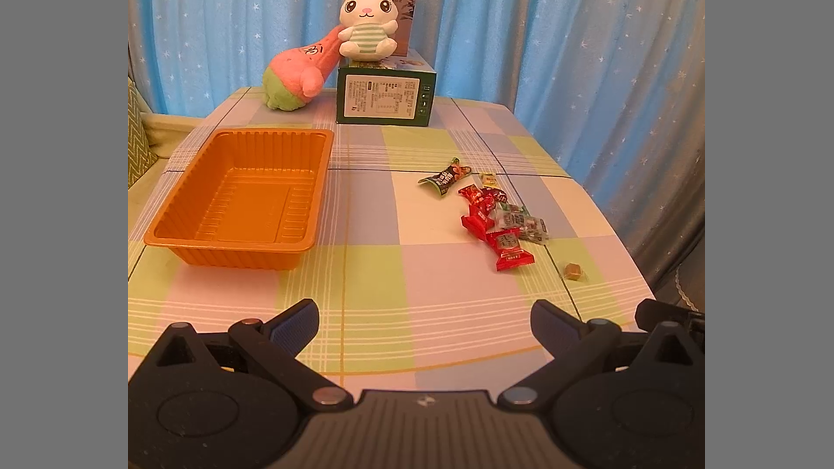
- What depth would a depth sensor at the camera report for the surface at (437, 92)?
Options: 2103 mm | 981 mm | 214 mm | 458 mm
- 981 mm
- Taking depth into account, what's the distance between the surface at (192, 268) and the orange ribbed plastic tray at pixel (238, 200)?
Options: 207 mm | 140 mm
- 140 mm
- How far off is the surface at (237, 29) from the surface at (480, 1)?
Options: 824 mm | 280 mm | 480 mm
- 824 mm
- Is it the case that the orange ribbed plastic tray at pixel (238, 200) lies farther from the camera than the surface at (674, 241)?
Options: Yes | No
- No
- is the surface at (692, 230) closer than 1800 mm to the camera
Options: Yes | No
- Yes
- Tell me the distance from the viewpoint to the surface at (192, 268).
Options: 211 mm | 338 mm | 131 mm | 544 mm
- 338 mm
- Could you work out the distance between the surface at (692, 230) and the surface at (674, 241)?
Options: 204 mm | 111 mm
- 111 mm
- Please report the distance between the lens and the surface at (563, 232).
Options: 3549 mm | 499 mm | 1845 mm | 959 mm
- 499 mm
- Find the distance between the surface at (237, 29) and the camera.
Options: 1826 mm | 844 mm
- 844 mm
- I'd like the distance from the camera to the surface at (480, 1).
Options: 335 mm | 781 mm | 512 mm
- 781 mm
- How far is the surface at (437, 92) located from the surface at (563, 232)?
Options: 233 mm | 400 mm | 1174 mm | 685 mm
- 685 mm
